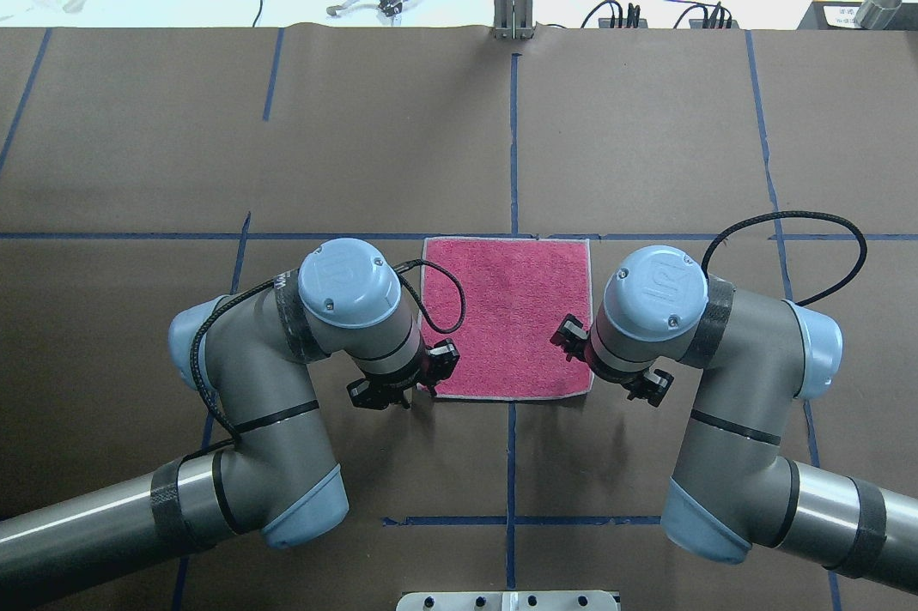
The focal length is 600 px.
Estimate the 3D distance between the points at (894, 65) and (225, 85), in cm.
112.2
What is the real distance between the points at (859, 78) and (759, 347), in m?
0.771
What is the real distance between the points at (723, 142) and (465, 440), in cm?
61.5
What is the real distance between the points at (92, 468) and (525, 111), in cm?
79.2
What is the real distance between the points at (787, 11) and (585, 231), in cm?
71.3
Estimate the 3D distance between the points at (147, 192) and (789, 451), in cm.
100.5
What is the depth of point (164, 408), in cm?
80.0
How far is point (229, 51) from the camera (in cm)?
102.0
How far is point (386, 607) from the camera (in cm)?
71.5
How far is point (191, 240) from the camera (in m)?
0.892
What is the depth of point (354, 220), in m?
0.903
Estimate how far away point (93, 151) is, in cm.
93.8
